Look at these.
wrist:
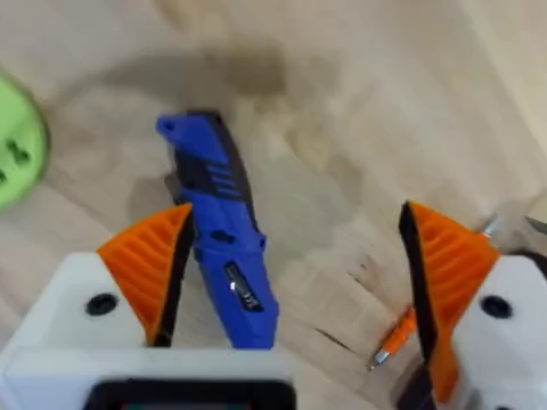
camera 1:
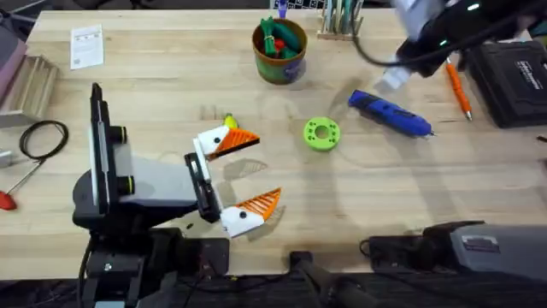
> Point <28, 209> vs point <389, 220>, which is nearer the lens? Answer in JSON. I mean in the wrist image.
{"result": "point <28, 209>"}
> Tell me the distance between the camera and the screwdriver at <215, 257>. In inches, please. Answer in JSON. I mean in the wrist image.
{"result_in": 12.1}
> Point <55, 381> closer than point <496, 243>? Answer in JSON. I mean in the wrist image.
{"result": true}
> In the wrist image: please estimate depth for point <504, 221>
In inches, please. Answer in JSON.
{"result_in": 17.4}
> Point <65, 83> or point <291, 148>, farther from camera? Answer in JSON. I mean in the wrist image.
{"result": "point <291, 148>"}
